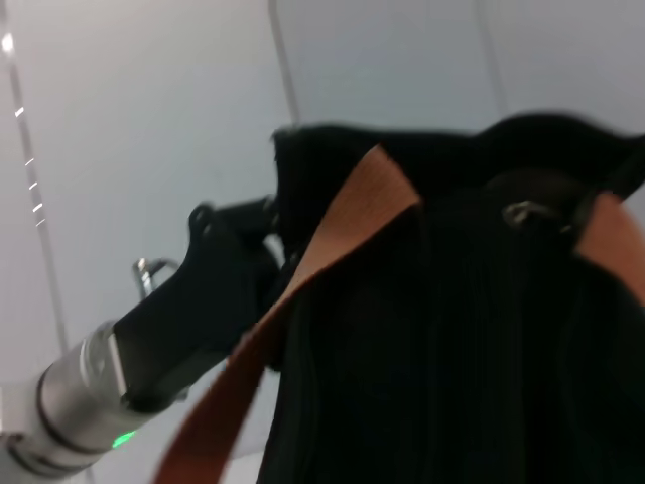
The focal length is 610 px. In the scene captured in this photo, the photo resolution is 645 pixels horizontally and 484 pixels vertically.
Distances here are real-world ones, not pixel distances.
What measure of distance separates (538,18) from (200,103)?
1.547 ft

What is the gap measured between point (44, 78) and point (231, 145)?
0.248 m

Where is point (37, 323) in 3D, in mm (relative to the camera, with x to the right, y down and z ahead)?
(-350, 96, 740)

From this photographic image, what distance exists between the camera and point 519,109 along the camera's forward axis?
0.610 meters

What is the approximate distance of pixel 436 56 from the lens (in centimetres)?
68.3

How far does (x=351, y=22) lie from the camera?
78.5 centimetres

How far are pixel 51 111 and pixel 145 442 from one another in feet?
1.406

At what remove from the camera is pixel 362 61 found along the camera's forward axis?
77.8cm

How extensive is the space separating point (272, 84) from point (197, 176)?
0.615ft

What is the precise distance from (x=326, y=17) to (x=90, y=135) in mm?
345

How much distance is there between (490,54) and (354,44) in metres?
0.214

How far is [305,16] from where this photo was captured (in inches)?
33.54

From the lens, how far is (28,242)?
74.6cm

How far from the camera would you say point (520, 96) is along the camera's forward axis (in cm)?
60.7

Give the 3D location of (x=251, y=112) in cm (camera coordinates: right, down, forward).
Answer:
(-11.4, -19.1, 89.3)

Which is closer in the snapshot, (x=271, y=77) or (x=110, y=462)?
(x=110, y=462)

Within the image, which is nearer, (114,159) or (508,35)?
(508,35)

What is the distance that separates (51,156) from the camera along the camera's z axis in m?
0.768

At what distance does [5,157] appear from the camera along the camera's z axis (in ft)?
2.441

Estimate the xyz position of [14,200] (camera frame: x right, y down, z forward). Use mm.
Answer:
(-380, -52, 744)

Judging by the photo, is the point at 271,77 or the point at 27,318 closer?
the point at 27,318
